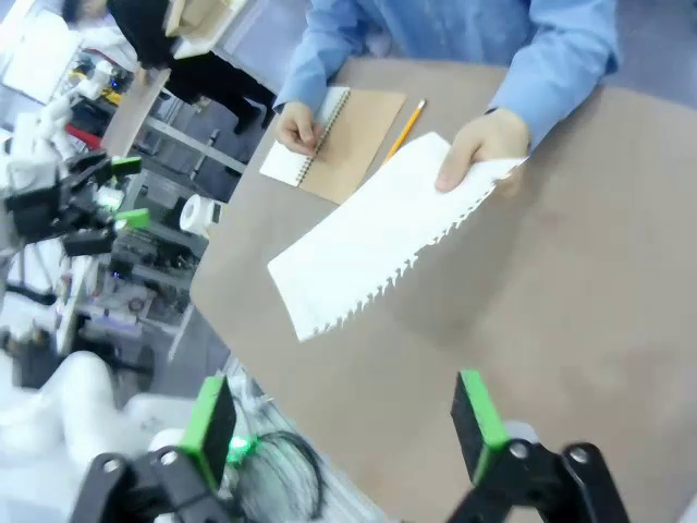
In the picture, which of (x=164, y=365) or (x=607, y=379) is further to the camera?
(x=164, y=365)

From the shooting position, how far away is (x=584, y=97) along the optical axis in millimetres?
364

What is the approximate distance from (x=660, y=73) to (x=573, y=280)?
4.649 ft

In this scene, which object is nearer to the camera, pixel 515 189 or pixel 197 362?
pixel 515 189

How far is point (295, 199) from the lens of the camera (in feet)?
2.23

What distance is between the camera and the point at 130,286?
8.839 ft

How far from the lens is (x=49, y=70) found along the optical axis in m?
2.69

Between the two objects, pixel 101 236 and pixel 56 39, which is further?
pixel 56 39

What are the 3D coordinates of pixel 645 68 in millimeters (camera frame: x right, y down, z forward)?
(1166, -797, 1083)

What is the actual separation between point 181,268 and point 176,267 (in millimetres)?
31

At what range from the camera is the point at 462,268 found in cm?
44.8

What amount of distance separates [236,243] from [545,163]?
1.884 ft

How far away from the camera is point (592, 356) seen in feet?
1.08

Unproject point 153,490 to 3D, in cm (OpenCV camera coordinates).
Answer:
(-5.0, 5.6, 8.1)

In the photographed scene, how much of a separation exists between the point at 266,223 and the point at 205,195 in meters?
2.28

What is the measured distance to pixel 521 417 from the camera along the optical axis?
0.36 meters

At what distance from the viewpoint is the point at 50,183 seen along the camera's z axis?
347 millimetres
